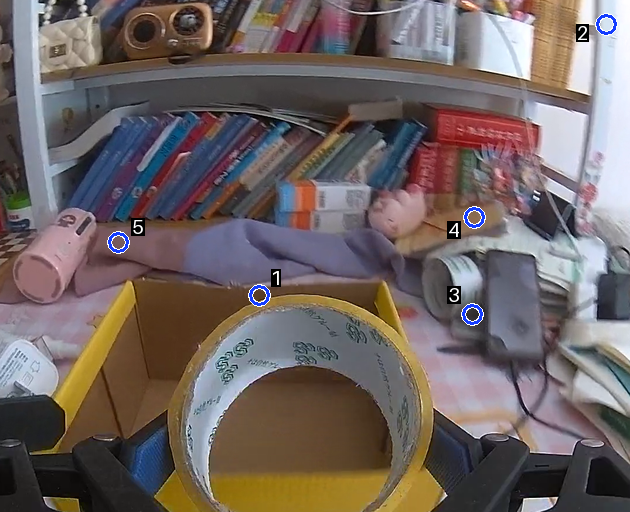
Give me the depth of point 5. 621mm
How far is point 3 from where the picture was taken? 530mm
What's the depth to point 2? 533mm
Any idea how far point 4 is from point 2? 429mm
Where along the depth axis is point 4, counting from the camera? 651mm
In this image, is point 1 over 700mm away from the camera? no
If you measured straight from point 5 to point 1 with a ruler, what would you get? 353mm
